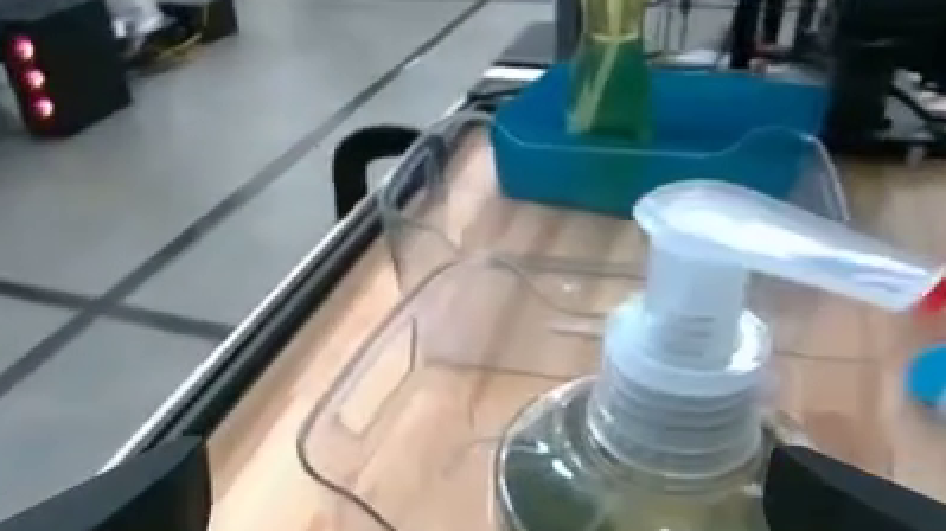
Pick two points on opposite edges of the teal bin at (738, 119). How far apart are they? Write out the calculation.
Real size ≈ 26.8 cm
Opposite edges: (491, 136), (821, 148)
Apparent size = √((821 - 491)² + (148 - 136)²) = 330 px
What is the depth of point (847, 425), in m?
0.446
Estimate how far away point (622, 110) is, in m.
0.652
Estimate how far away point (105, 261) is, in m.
2.521
